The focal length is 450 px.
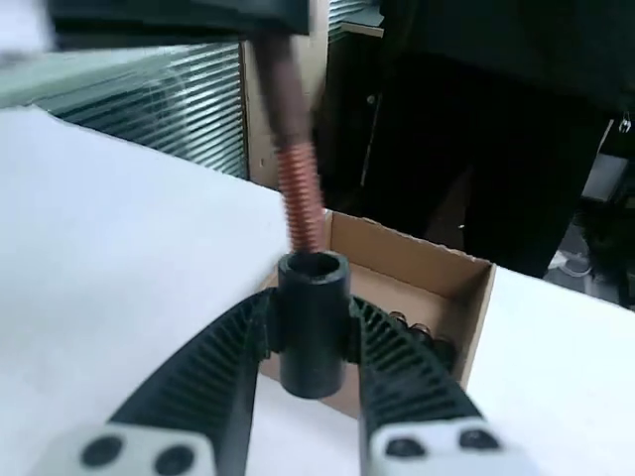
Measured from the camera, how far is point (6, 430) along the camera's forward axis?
0.900ft

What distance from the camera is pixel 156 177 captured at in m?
0.541

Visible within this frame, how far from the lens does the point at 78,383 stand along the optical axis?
0.307 m

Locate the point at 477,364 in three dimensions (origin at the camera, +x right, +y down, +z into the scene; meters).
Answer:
(0.120, 0.100, 0.354)

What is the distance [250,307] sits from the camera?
12.6 centimetres

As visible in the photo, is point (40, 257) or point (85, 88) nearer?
point (40, 257)

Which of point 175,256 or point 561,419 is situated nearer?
point 561,419

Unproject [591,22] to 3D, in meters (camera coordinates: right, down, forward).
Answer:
(0.346, -0.282, 0.582)

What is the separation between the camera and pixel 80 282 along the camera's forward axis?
386 millimetres

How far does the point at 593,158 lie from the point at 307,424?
698 mm

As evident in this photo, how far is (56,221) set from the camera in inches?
17.77

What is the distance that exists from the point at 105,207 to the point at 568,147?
2.205 feet

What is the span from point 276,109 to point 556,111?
27.68 inches

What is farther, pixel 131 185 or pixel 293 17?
pixel 131 185

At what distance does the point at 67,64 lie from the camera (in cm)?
86.0

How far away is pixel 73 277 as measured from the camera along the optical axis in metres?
0.390

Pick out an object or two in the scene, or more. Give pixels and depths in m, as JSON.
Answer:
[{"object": "sleeve", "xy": [314, 322], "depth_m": 0.127}]

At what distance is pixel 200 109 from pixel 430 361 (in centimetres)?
109.0
